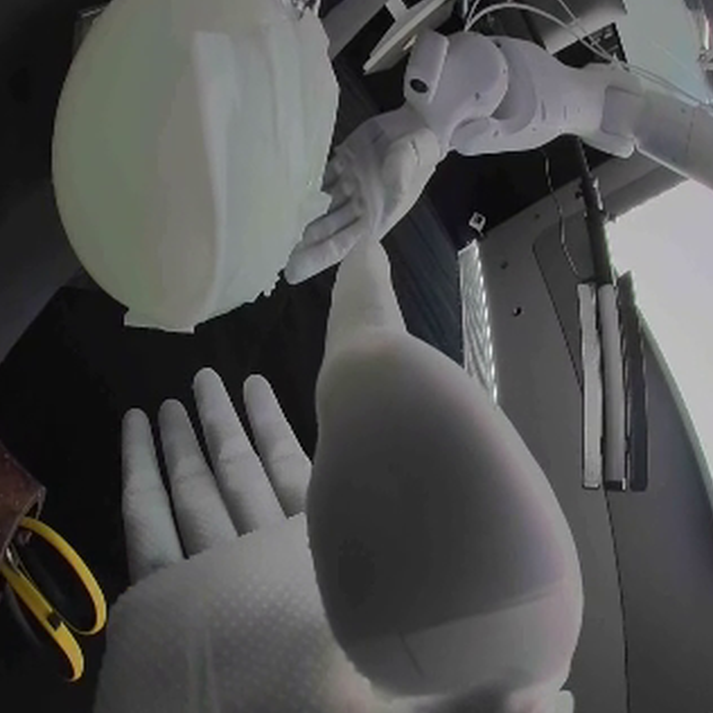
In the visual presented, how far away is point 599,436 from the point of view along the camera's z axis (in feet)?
1.585

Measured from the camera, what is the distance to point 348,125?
1.726 m

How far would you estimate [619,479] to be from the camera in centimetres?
42.1

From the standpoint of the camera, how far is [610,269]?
52.7cm

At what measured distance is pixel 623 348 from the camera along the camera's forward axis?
481 millimetres
